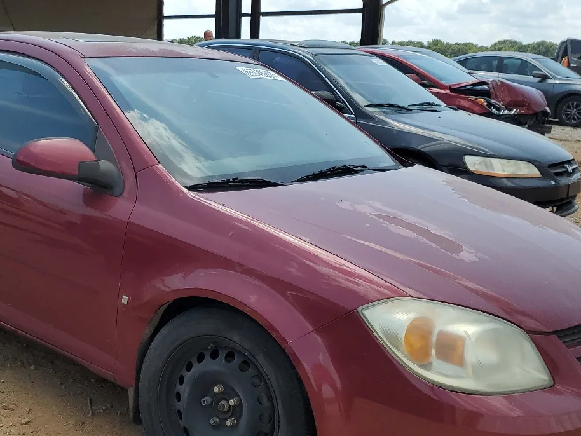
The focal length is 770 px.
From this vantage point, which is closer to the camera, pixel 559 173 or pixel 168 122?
pixel 168 122

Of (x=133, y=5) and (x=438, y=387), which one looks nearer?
(x=438, y=387)

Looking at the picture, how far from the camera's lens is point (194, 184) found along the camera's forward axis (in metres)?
2.72

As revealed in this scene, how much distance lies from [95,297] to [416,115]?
444 centimetres

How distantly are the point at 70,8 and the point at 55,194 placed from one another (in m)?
19.6

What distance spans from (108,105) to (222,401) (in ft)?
3.96

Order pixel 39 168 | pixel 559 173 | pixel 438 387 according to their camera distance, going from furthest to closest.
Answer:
pixel 559 173
pixel 39 168
pixel 438 387

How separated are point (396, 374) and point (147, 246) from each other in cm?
96

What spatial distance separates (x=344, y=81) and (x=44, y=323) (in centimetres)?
432

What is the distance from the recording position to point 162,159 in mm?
2784

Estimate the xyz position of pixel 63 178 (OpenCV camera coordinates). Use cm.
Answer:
(-84, -15, 281)

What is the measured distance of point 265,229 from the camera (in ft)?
8.11

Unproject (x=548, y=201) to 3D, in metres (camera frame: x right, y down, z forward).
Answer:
(1.96, -0.12, 6.19)

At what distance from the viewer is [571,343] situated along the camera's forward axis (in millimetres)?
2367

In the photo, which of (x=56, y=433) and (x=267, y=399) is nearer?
(x=267, y=399)

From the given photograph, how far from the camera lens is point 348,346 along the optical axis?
2.24m

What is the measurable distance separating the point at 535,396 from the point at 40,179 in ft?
6.26

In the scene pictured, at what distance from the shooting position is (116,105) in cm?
292

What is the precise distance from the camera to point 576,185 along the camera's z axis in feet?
21.1

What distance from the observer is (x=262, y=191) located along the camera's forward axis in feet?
9.11

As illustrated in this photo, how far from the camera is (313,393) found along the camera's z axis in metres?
2.28

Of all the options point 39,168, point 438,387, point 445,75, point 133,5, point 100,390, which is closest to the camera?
point 438,387

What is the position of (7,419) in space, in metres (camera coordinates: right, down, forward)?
(-1.17, 0.83, 3.07)
